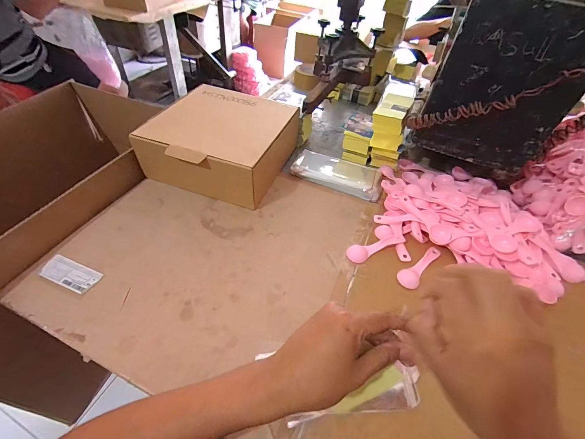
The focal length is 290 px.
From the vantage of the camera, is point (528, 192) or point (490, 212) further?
point (528, 192)

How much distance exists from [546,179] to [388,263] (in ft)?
1.28

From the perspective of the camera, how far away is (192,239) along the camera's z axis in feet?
1.67

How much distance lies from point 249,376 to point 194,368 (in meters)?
0.14

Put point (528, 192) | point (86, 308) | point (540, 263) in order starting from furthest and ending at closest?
1. point (528, 192)
2. point (540, 263)
3. point (86, 308)

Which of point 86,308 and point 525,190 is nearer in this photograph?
point 86,308

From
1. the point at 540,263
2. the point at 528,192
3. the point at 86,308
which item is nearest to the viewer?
the point at 86,308

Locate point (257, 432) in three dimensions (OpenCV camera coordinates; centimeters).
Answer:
(-4.0, 24.5, 33.4)

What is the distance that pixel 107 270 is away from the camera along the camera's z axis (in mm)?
459

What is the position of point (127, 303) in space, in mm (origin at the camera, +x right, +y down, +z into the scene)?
(-242, 123, 424)

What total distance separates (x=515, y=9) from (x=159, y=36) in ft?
7.91

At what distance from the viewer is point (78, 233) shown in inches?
20.12

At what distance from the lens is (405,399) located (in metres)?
0.36

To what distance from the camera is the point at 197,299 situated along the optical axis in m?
0.43

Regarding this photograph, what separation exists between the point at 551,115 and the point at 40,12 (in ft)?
7.23

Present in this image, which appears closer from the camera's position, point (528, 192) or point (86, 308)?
point (86, 308)

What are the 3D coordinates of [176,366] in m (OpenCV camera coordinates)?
(-0.148, 0.188, 0.371)

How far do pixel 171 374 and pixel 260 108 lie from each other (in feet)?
1.78

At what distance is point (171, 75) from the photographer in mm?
2224

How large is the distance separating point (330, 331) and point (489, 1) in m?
0.49

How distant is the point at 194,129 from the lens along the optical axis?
24.76 inches

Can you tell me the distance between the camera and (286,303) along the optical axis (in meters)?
0.44

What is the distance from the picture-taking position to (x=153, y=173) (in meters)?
0.61
